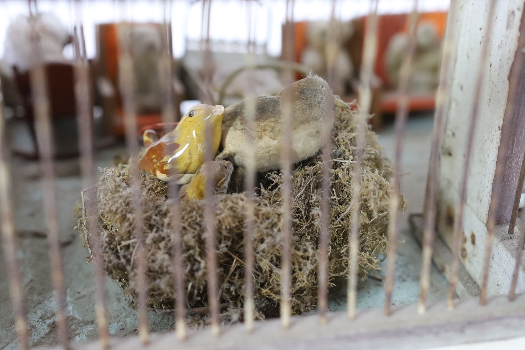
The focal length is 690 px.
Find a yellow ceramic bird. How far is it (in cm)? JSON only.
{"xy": [182, 144], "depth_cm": 36.8}
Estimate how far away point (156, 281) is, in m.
0.33
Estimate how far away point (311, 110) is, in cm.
35.9
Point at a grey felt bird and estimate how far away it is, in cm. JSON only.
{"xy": [271, 124], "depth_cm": 35.8}
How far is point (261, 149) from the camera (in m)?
0.36
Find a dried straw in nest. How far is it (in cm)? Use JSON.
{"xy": [262, 233], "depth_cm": 33.4}
